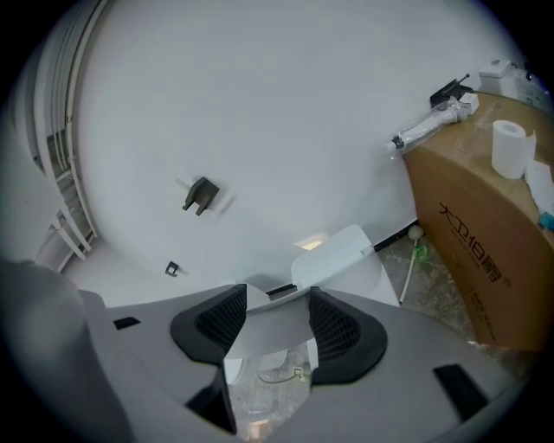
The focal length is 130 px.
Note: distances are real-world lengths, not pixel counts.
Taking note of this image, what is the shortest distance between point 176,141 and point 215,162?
0.723 feet

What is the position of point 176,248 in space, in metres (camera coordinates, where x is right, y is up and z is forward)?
(-0.890, -0.223, 0.967)

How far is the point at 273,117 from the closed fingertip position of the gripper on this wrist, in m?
0.523

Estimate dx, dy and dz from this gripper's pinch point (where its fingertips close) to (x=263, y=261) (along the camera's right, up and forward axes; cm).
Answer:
(-9.9, -23.7, 85.5)

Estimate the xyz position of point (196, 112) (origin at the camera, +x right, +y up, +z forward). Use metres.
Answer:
(-0.322, 0.436, 0.372)

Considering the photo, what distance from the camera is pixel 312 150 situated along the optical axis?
1.524 feet

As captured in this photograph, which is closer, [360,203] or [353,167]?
[353,167]

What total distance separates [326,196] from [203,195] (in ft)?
2.012

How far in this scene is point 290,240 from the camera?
793 mm

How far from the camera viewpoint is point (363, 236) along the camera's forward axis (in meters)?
0.466

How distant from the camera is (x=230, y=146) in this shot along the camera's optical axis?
1.536ft

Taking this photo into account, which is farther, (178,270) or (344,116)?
(178,270)

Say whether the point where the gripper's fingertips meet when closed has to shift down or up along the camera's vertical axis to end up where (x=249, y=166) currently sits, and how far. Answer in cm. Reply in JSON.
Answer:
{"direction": "up", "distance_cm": 29.5}

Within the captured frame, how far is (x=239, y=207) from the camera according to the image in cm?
66.0

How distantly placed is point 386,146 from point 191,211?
1044mm

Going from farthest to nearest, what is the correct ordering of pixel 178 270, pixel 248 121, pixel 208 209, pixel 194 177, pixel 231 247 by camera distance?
pixel 178 270, pixel 231 247, pixel 208 209, pixel 194 177, pixel 248 121

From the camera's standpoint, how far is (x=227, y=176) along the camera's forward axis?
555mm

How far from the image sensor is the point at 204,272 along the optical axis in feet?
3.911

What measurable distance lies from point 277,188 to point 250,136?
24.6cm

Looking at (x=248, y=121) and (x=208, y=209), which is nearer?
(x=248, y=121)

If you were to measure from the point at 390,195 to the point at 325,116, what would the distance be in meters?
0.506

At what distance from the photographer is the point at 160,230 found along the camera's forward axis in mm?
834

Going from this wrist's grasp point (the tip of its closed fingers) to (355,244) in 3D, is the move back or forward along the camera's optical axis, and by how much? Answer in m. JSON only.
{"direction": "forward", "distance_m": 0.373}

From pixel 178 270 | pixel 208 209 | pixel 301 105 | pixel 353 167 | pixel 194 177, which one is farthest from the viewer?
pixel 178 270

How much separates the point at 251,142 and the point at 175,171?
42.5 cm

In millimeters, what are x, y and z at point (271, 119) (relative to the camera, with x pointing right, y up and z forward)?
(-23, 377, 401)

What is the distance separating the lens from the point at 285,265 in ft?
3.207
